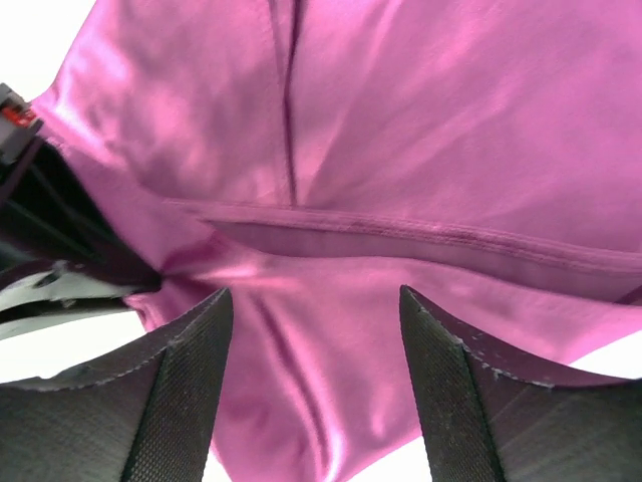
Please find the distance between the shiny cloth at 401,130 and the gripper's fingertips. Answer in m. 0.075
